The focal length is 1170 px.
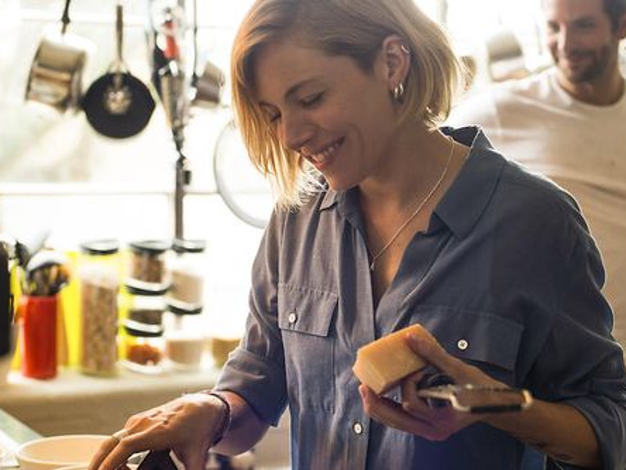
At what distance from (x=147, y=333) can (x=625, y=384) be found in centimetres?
192

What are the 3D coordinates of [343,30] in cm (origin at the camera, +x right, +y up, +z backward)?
(4, 26, -150)

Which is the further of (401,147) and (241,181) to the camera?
(241,181)

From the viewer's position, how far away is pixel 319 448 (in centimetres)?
161

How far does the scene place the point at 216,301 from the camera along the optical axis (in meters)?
3.91

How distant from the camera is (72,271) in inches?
126

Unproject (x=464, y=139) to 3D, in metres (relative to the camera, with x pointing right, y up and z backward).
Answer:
(0.22, 0.14, -1.67)

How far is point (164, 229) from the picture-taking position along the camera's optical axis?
3819 millimetres

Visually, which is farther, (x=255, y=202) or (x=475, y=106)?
(x=255, y=202)

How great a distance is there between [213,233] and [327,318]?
2.35 m

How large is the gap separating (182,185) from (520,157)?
1163 mm

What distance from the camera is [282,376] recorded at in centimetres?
171

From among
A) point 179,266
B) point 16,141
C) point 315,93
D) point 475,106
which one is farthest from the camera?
point 16,141

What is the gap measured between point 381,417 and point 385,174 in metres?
0.43

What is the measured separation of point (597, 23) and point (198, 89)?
1.17m

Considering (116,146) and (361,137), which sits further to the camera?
(116,146)

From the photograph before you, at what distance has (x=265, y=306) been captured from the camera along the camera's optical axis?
1729 millimetres

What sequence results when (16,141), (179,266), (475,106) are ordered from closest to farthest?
(475,106)
(179,266)
(16,141)

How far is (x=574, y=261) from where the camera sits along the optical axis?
59.7 inches

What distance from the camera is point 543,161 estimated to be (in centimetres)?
266

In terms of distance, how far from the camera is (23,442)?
196 cm

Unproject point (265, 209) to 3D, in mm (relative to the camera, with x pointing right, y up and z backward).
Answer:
(-156, 84, -3851)

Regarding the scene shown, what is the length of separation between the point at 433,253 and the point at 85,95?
6.07 ft
